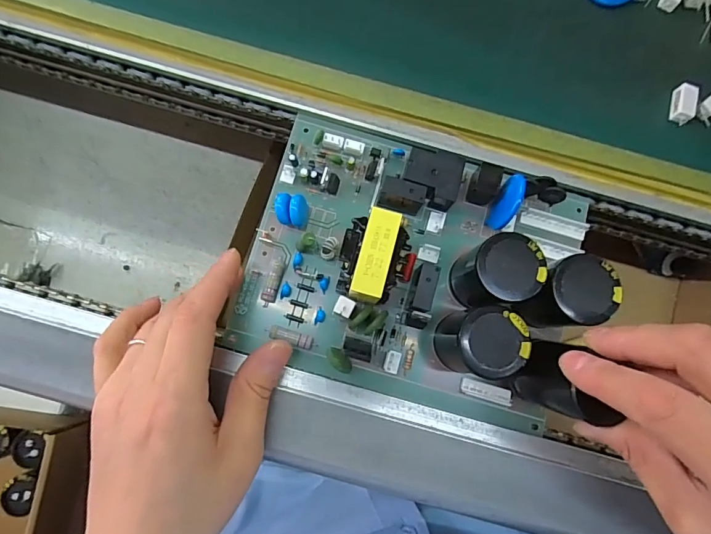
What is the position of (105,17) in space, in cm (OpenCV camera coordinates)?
(-14.6, -14.5, 25.6)

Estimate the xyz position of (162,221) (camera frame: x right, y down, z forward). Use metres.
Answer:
(-0.157, -0.037, 0.358)

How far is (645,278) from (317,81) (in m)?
0.33

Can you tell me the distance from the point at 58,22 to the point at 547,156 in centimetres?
30.1

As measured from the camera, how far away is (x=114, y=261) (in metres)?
0.35

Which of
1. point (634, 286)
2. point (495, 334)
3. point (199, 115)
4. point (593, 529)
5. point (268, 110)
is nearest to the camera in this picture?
point (495, 334)

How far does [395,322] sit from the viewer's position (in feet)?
0.82

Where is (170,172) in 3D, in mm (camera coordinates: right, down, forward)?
(-153, -79, 365)

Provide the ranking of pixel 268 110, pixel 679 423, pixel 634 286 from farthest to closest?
pixel 634 286, pixel 268 110, pixel 679 423

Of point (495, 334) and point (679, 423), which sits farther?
point (495, 334)

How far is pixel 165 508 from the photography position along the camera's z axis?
0.576 feet

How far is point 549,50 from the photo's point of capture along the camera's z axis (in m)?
0.28

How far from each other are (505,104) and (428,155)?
63 millimetres

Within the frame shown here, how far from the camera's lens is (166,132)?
37.7 cm

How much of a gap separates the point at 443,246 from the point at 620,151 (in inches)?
4.71

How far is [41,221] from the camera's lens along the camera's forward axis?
356 mm

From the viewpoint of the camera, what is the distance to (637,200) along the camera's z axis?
269mm

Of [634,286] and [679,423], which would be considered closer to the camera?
[679,423]

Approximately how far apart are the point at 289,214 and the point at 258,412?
0.340ft

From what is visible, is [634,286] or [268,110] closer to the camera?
[268,110]

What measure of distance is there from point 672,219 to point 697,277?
0.378ft

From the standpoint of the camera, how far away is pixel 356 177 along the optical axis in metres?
0.26

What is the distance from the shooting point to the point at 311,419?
22.9 centimetres
